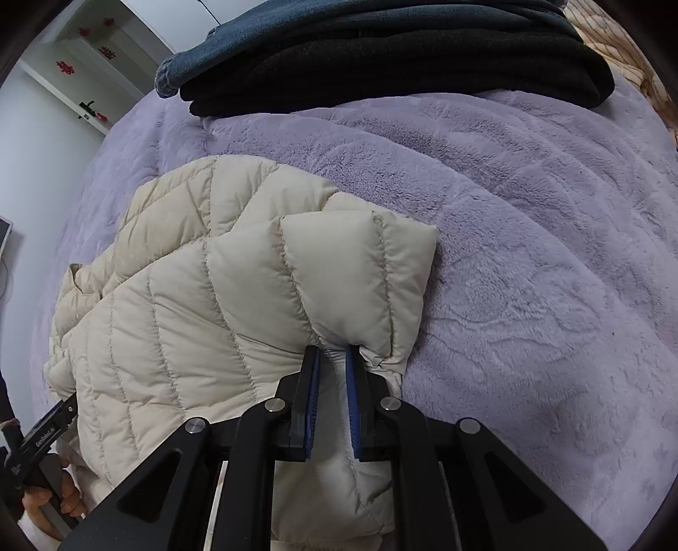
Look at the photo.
The distance between the lens and the cover at pixel (530, 254) is 79 mm.
Between the point at (314, 70) and the point at (301, 400), the nearer to the camera turns out to be the point at (301, 400).
The point at (484, 255) appears at a camera distance of 87 mm.
